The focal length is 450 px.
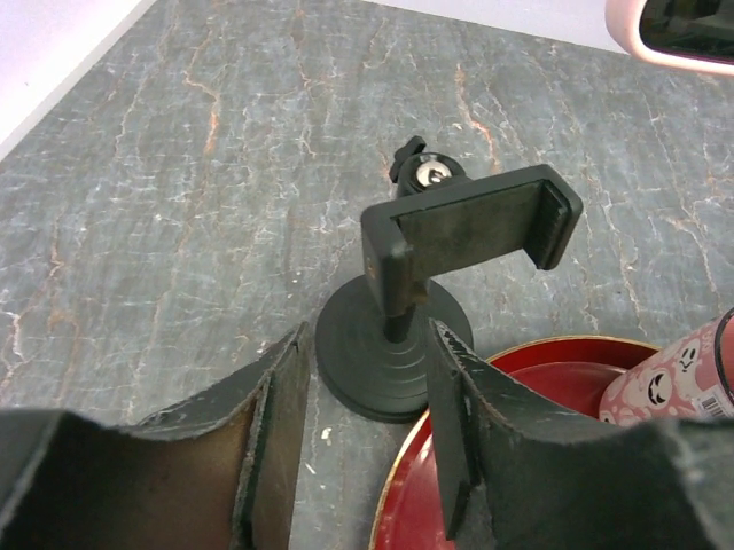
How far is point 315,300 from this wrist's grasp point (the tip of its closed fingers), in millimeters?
196

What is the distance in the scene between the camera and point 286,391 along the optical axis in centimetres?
10.7

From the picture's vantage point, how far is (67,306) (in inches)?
12.93

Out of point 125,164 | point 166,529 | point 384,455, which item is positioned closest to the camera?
point 166,529

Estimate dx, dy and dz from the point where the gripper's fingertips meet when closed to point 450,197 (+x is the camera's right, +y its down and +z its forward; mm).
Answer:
(27, -45, 0)

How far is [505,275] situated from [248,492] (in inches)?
12.30

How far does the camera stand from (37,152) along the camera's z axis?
0.401 m

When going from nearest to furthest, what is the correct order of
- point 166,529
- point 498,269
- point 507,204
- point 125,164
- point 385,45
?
1. point 166,529
2. point 507,204
3. point 498,269
4. point 125,164
5. point 385,45

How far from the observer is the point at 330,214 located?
1.253 feet

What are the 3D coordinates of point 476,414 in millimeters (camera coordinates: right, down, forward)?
(18, 24, 79)

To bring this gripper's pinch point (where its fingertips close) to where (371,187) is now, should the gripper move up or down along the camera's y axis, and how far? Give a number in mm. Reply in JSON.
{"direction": "up", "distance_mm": 98}

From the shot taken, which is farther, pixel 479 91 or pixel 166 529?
pixel 479 91

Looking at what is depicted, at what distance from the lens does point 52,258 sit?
348mm

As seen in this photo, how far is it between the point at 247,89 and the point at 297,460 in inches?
16.71

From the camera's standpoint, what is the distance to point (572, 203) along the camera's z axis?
0.147m

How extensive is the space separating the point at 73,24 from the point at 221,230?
1.051 feet

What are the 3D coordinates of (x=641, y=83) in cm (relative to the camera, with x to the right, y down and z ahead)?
(29.8, -21.5, 49.5)

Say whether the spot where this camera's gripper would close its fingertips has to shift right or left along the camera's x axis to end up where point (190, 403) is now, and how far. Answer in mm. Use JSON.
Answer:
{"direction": "left", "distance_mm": 33}

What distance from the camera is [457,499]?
0.096 m

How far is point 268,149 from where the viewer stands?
417 millimetres

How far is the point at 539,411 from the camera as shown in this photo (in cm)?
7.7

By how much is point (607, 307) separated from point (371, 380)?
19.7cm

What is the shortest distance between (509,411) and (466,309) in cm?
27.0

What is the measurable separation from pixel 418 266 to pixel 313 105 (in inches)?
13.37

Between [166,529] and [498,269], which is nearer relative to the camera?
[166,529]

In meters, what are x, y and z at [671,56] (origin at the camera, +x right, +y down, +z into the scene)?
(0.070, -0.052, 0.105)

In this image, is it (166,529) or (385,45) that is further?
(385,45)
